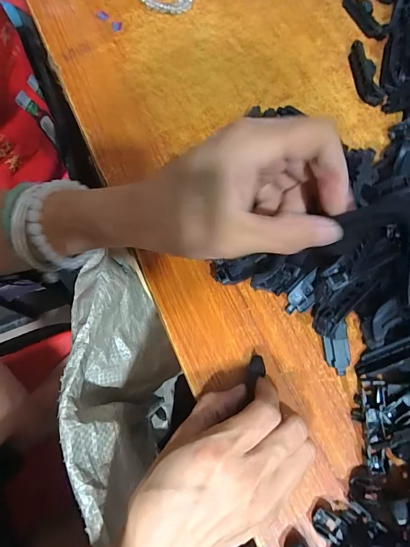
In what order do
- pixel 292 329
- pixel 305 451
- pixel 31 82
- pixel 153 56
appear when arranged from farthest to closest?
1. pixel 31 82
2. pixel 153 56
3. pixel 292 329
4. pixel 305 451

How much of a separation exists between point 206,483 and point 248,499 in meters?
0.02

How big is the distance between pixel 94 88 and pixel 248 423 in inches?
13.38

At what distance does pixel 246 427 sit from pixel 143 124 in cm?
28.5

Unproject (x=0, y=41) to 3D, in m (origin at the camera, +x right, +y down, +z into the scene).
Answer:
(-0.307, -0.348, 0.508)

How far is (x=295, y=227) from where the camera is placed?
156 mm

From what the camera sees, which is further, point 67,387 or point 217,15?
point 217,15

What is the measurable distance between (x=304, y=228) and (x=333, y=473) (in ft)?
0.56

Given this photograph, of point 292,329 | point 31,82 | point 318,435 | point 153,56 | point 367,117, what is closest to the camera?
point 318,435

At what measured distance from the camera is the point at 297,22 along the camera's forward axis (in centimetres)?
36.4

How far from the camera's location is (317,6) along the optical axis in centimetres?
37.2

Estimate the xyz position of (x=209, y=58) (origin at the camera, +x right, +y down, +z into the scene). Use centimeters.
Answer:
(0.4, -22.5, 35.4)

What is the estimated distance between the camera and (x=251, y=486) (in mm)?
170

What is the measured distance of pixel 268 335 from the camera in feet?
0.84

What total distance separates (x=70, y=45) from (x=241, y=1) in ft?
0.64

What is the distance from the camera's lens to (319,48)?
354mm

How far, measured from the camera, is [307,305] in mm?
253

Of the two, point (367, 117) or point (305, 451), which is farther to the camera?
point (367, 117)

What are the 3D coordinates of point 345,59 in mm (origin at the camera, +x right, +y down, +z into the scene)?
(143, -219, 346)

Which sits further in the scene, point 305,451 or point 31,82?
point 31,82

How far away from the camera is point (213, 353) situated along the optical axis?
251 millimetres

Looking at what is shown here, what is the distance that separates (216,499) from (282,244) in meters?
0.13

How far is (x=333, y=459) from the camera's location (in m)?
0.23
